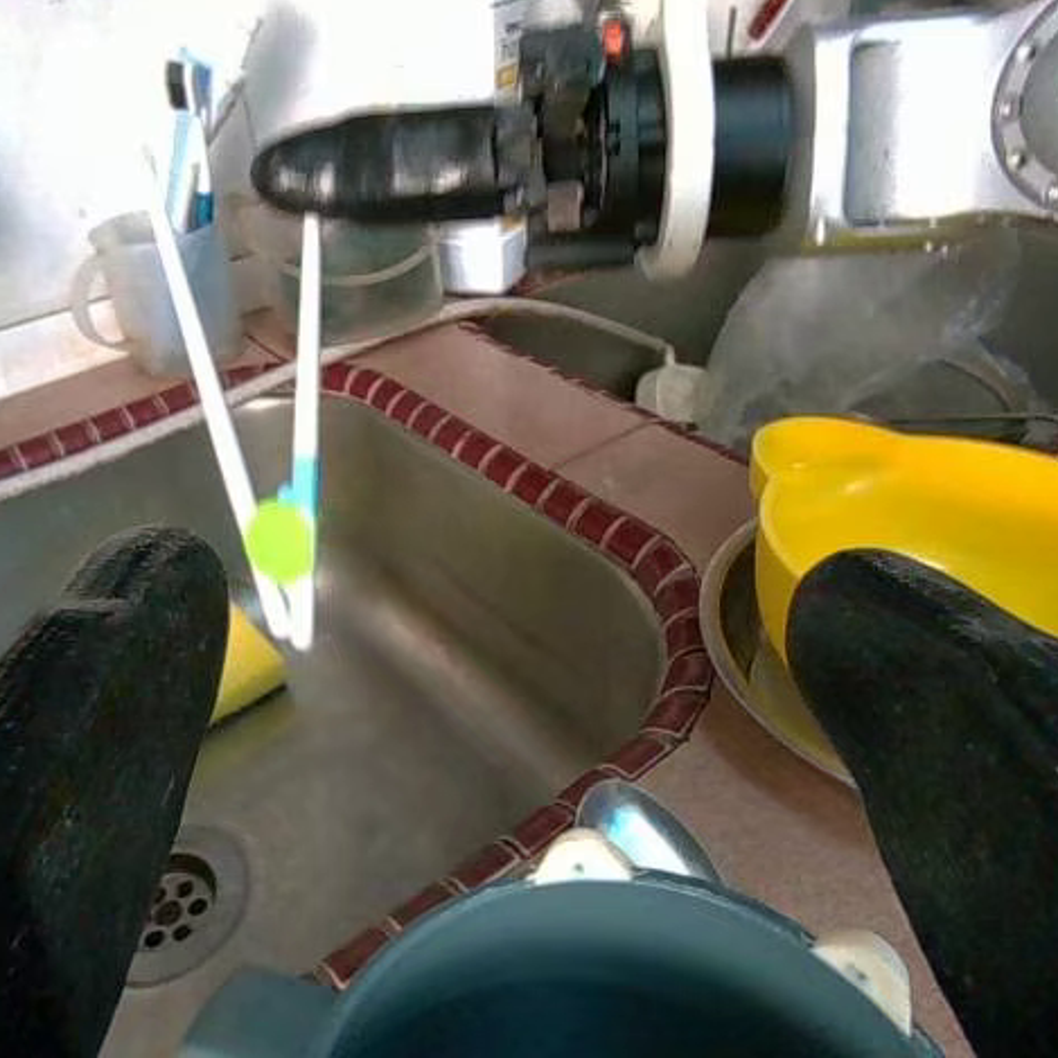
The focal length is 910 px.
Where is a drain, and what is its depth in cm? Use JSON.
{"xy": [197, 910], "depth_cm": 42.0}
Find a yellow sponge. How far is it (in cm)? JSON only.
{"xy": [251, 675], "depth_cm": 50.3}
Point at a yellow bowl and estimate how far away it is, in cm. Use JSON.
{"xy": [1054, 540], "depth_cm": 26.7}
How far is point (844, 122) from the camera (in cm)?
23.0
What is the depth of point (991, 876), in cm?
7.0
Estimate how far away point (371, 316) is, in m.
0.500
